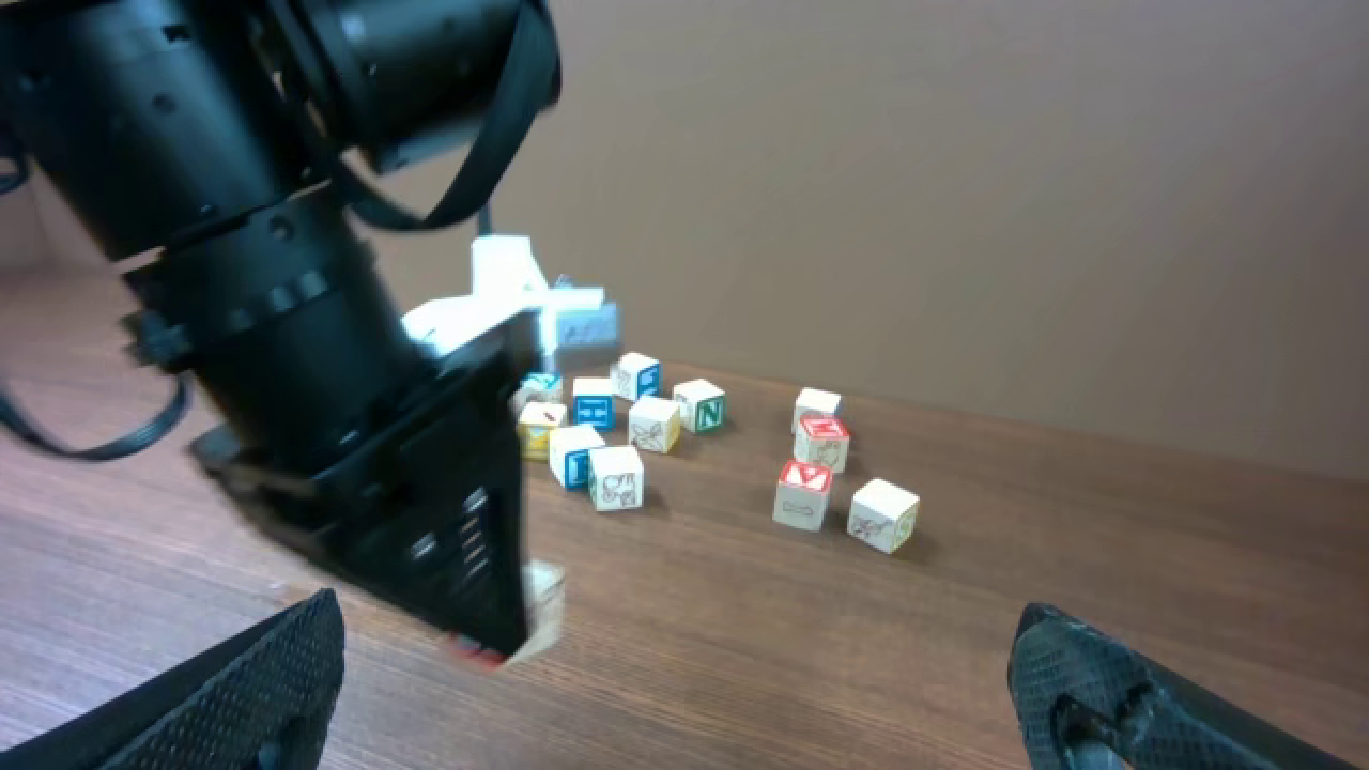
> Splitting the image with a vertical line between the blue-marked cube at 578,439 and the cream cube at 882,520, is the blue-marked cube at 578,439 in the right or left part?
left
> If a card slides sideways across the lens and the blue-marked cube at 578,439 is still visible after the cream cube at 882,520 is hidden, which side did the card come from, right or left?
right
